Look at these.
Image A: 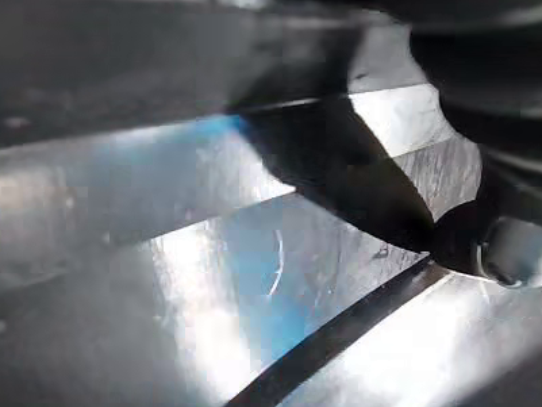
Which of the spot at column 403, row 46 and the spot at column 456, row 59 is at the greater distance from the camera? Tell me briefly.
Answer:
The spot at column 403, row 46 is the more distant one.
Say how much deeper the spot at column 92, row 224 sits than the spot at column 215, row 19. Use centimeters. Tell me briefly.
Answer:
That's about 3.6 centimetres.
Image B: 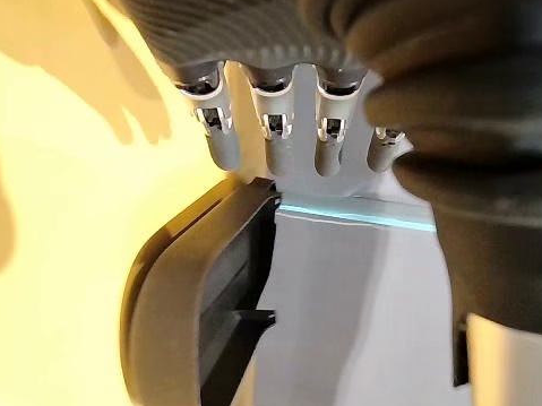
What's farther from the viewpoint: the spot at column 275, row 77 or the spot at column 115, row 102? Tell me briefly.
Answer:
The spot at column 115, row 102 is further away.
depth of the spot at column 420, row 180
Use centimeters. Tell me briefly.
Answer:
It's about 5.8 centimetres away.
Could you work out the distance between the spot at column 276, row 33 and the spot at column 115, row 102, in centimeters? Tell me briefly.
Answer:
Looks like 9.9 centimetres.
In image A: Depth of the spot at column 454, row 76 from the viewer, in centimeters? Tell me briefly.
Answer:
That's 7.4 centimetres.
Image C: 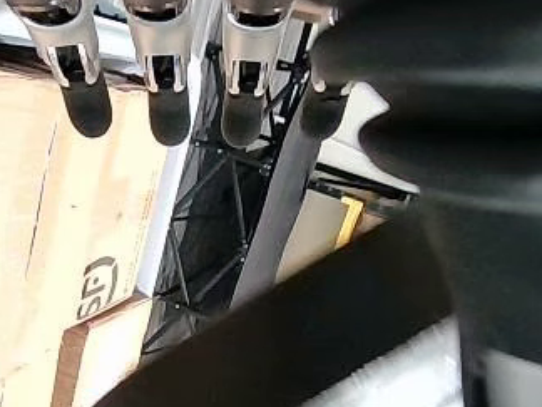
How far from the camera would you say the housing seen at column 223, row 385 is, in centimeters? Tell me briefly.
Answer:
Approximately 14.1 centimetres.
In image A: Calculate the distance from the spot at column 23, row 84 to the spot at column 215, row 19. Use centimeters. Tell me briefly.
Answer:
3.2 centimetres
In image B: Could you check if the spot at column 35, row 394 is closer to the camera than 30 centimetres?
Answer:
Yes.
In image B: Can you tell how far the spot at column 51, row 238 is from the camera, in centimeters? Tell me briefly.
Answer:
About 13.4 centimetres.
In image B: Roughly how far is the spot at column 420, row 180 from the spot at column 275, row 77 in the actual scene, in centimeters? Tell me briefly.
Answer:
Approximately 8.6 centimetres.
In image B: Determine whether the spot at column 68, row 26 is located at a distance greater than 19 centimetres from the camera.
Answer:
No.
